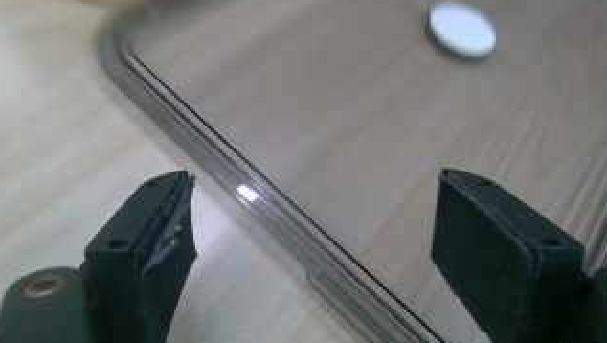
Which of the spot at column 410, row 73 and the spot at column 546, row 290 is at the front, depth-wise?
The spot at column 546, row 290
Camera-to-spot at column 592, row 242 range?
0.176 meters
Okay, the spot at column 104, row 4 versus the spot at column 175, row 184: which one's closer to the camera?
The spot at column 175, row 184
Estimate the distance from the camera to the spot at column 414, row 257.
0.152 meters
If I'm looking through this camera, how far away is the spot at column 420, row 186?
0.168 meters
